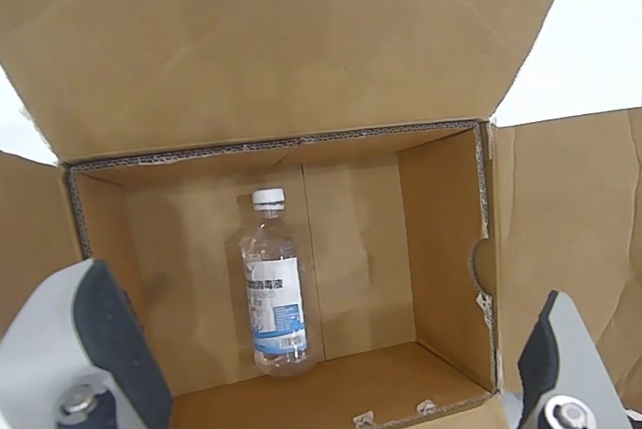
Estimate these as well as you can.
How does the plain brown cardboard box at (191, 74) compare with the white label in distance from the camera? Answer farther or closer. Answer: closer
Considering only width, is the white label narrow enough to pass between fingers opened to 0.9 in? (Y/N) Answer: N
Which way does the plain brown cardboard box at (191, 74) need to move, left or right, to be horizontally centred in the photo? Answer: right
On the screen, to get to the white label, which vertical direction does the plain brown cardboard box at (191, 74) need to take? Answer: down
